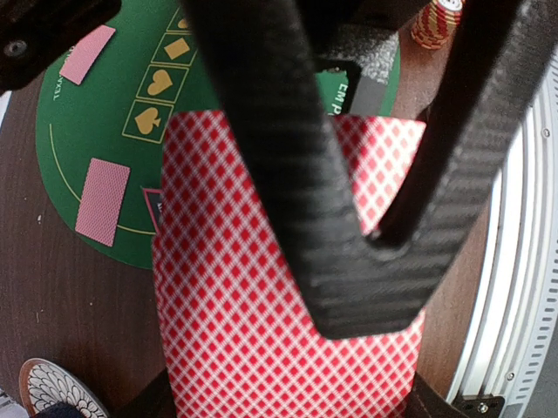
Input: I want the one farther from the camera, pixel [435, 43] or pixel [187, 381].
A. pixel [435, 43]
B. pixel [187, 381]
Output: A.
Input: Pixel [168, 313] or pixel [119, 18], farther from camera?
A. pixel [168, 313]
B. pixel [119, 18]
Output: B.
Input: Which would the camera see as farther away: pixel [201, 317] or pixel [50, 104]?
A. pixel [50, 104]
B. pixel [201, 317]
Output: A.
Input: From the camera, how far is pixel [328, 231]?
A. 22 mm
B. 35 mm
Output: B.
Input: Based on this photo, what's the distance between pixel [119, 18] and pixel [50, 104]?
A. 261 mm
B. 152 mm
Output: B.
